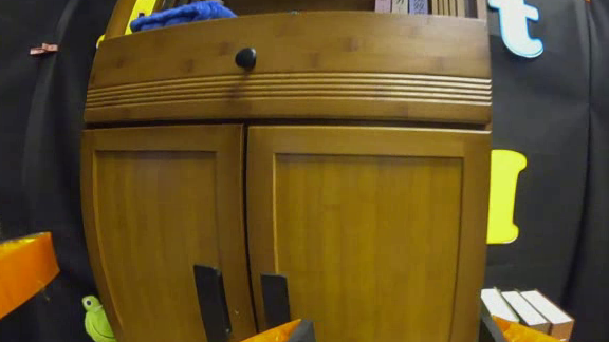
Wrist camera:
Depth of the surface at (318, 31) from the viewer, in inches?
~15.0 in
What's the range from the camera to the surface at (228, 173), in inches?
~15.8 in
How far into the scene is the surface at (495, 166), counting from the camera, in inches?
~35.3 in
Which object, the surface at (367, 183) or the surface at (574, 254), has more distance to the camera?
the surface at (574, 254)
